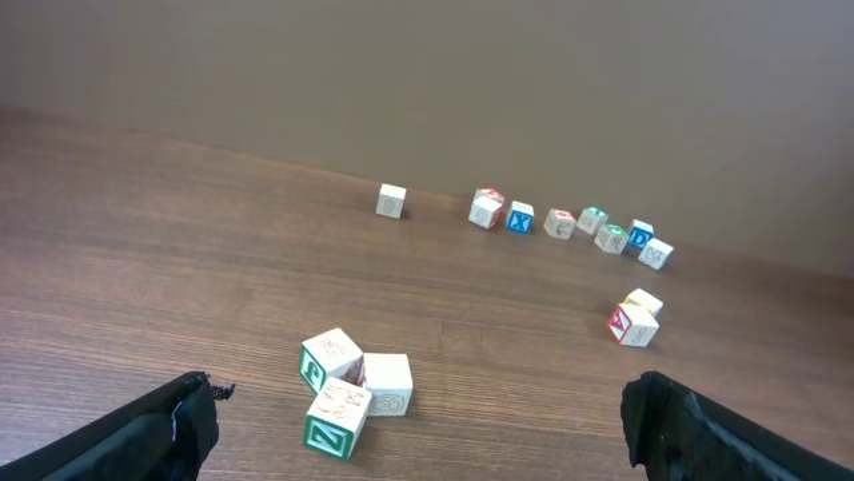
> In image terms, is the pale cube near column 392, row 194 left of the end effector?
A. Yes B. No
A. Yes
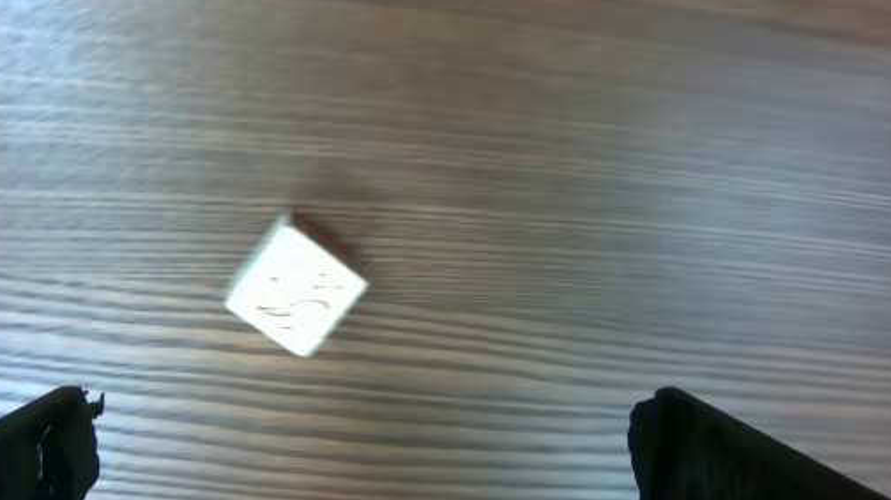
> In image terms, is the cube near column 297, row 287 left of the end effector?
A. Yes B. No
A. Yes
